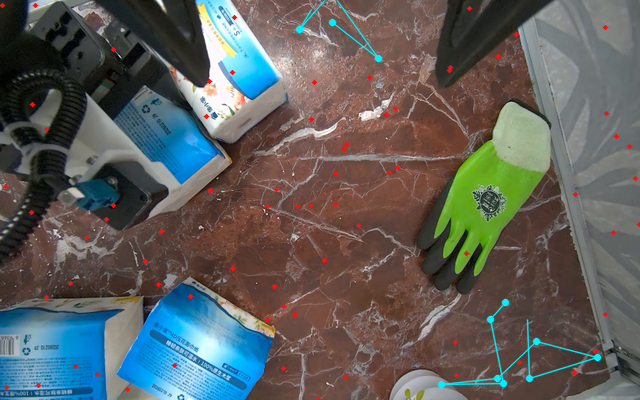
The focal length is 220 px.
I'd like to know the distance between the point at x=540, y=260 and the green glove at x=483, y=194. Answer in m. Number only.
0.137
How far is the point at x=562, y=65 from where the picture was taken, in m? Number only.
0.333
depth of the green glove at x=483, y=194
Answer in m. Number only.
0.291
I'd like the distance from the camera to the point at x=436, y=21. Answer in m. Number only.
0.292
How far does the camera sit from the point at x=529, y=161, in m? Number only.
0.285
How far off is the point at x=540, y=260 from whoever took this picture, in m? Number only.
0.319
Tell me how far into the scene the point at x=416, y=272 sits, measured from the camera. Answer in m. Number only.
0.312
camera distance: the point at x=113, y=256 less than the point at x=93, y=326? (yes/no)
No.
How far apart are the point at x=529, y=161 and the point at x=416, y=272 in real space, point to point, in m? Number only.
0.194
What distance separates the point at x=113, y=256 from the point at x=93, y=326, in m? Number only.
0.091
